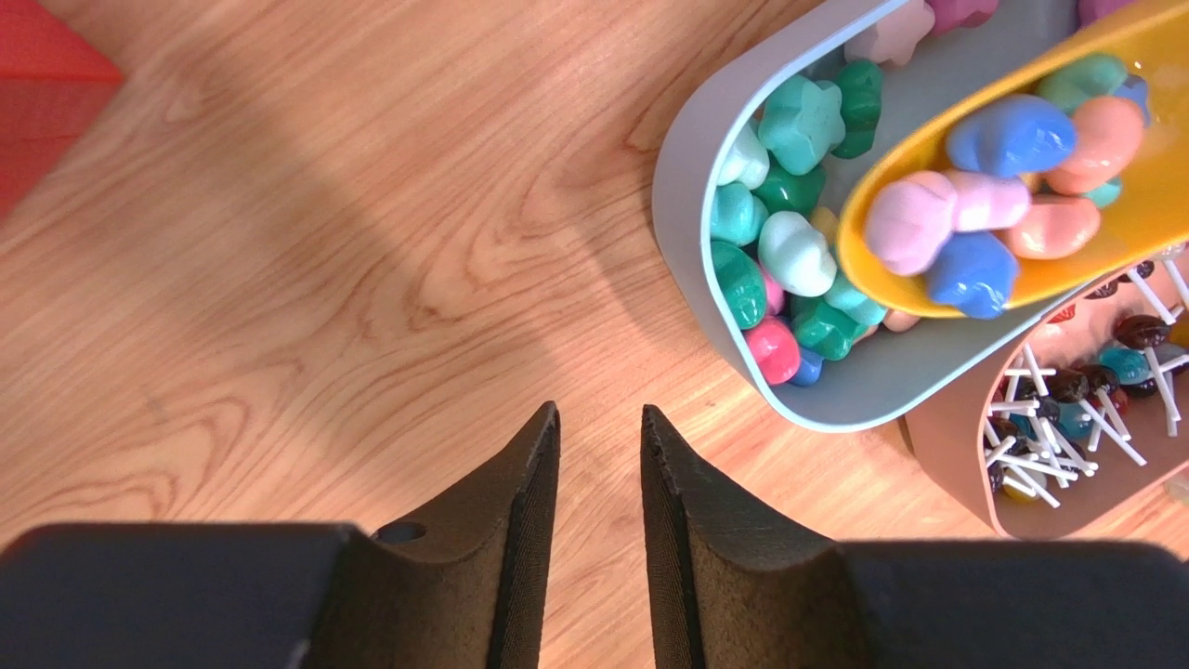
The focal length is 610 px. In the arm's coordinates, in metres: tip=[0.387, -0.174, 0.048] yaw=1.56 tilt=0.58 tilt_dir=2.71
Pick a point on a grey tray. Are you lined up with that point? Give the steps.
Grey tray: at (667, 209)
Going straight down, the gripper lands at: (568, 360)
Offset right in the picture ≈ 0.020 m
Offset up in the picture ≈ 0.048 m
Picture right, in the arm's axes = (cos(yaw), sin(yaw)) = (cos(1.56), sin(1.56)) = (0.011, 1.000)
Picture up, in the arm's axes = (-sin(yaw), cos(yaw)) = (-1.000, 0.011)
Move = offset right × picture right + offset up × picture up = 0.020 × (0.011, 1.000) + 0.048 × (-1.000, 0.011) = (-0.048, 0.021) m
New position = tip + move = (0.387, -0.174) + (-0.048, 0.021) = (0.339, -0.153) m
Distance to move = √((-0.048)² + 0.021²) = 0.052 m
Lined up (within 0.02 m)? 0.052 ≥ 0.02, so no
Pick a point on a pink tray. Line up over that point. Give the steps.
Pink tray: at (949, 459)
Going straight down, the gripper lands at: (568, 360)
Offset right in the picture ≈ 0.127 m
Offset up in the picture ≈ -0.039 m
Picture right, in the arm's axes = (cos(yaw), sin(yaw)) = (cos(1.56), sin(1.56)) = (0.011, 1.000)
Picture up, in the arm's axes = (-sin(yaw), cos(yaw)) = (-1.000, 0.011)
Move = offset right × picture right + offset up × picture up = 0.127 × (0.011, 1.000) + (-0.039) × (-1.000, 0.011) = (0.040, 0.127) m
New position = tip + move = (0.387, -0.174) + (0.040, 0.127) = (0.427, -0.047) m
Distance to move = √(0.040² + 0.127²) = 0.133 m
Lined up before the move (within 0.02 m)? 0.133 ≥ 0.02, so no
